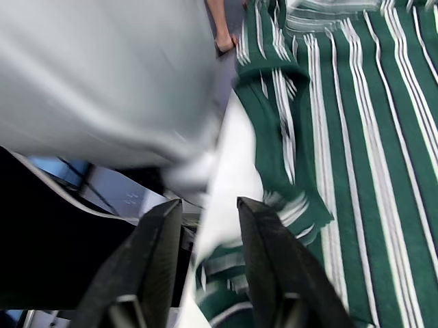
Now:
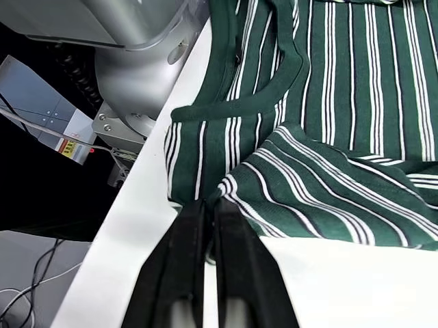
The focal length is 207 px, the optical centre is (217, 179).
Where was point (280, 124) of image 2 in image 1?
moved
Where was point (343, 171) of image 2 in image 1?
moved
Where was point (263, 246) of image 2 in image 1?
on the gripper
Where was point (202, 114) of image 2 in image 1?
moved
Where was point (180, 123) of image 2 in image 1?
moved
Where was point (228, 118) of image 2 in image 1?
moved
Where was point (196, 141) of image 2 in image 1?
hidden
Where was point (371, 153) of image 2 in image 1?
moved
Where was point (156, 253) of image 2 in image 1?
on the gripper
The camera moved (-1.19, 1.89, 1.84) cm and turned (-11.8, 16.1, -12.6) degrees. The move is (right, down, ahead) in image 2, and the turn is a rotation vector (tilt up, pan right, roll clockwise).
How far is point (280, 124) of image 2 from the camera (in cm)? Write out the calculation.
Same point in image 1: it moved, so can't triangulate
Depth by eye ≈ 15.3 cm
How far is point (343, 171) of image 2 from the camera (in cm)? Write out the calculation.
Same point in image 1: it moved, so can't triangulate
Depth by eye ≈ 13.5 cm
